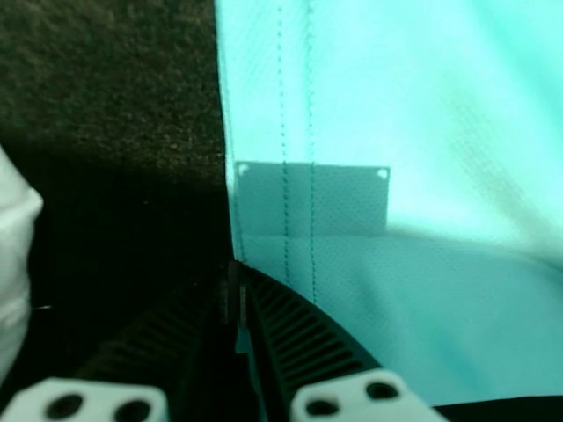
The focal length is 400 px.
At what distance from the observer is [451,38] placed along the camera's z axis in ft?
0.336

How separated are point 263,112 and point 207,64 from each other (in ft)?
0.061

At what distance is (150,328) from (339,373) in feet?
0.144

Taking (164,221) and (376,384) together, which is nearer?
(376,384)

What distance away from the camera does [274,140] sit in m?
0.110

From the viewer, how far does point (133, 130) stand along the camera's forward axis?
0.104 meters

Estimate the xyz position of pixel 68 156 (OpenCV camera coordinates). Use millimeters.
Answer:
(-54, -13, 106)

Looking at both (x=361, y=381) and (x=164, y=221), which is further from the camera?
(x=164, y=221)

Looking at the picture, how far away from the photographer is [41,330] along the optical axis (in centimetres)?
12.8

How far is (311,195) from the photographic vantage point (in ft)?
0.382

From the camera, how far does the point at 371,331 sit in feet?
0.439

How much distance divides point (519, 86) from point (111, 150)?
11.0 centimetres

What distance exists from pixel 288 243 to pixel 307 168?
25 millimetres

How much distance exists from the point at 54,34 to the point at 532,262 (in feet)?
0.491

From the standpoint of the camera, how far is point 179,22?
9.5cm

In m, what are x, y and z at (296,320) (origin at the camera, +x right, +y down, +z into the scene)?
(0.006, 0.028, 0.097)

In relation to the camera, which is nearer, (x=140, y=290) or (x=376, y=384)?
(x=376, y=384)

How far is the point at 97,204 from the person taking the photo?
11.2 cm

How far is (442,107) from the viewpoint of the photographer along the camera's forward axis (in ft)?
0.358

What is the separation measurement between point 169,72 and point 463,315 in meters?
0.118

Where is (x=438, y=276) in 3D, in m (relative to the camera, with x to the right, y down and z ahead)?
(0.053, 0.023, 0.128)
